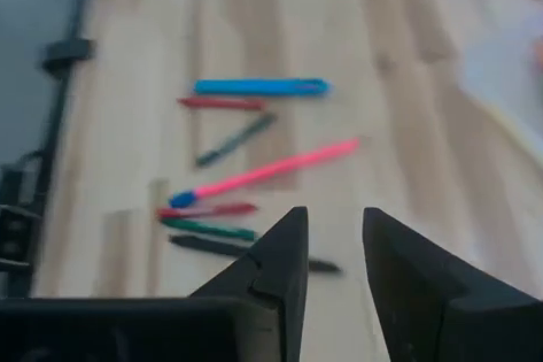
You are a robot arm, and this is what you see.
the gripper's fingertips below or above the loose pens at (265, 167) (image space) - Below
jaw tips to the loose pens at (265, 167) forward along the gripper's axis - 21.4 centimetres
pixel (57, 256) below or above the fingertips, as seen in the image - Below
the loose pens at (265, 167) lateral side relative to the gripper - Left
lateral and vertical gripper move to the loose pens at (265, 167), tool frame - Left 4.2 centimetres; down 7.0 centimetres
